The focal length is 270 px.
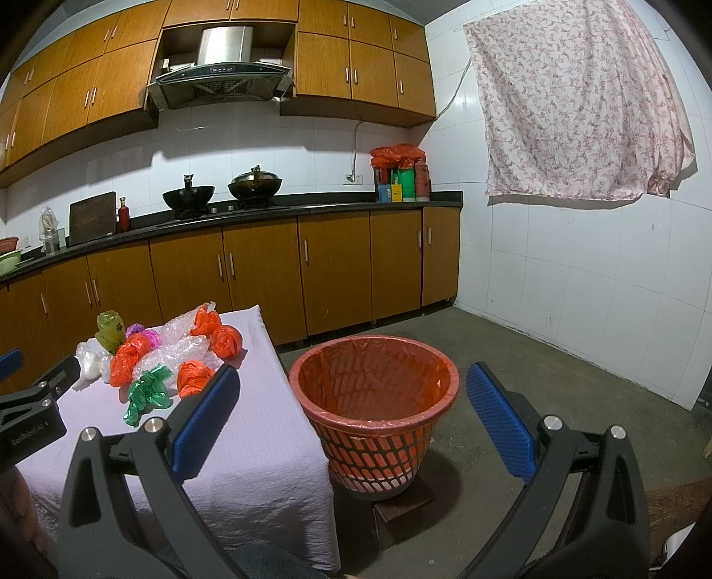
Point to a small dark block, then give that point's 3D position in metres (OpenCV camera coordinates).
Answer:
[405, 501], at (0.103, 0.429, 0.426)

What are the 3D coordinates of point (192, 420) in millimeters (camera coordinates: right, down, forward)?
(-54, 43, 72)

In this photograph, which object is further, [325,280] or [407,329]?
[407,329]

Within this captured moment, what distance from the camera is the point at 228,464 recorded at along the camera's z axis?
0.807ft

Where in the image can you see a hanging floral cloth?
(574, 112)

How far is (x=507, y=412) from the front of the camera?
0.078 m

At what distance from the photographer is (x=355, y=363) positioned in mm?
564

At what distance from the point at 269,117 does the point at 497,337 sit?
2097mm

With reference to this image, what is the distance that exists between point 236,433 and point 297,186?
1.785 metres

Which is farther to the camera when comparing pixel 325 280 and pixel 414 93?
pixel 414 93

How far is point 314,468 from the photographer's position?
10.38 inches

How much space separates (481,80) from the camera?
4.171 feet

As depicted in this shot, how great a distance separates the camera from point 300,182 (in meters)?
1.806

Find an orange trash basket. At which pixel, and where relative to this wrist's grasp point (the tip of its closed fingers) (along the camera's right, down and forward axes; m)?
[376, 401], offset (0.047, 0.210, 0.442)

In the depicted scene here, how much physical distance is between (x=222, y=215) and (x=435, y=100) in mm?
1796

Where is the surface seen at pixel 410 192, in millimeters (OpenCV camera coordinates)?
(424, -741, 1951)

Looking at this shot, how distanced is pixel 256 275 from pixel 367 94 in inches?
53.96

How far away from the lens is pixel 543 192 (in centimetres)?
116.9

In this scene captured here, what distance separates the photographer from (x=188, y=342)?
432 mm

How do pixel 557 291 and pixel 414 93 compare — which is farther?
pixel 414 93
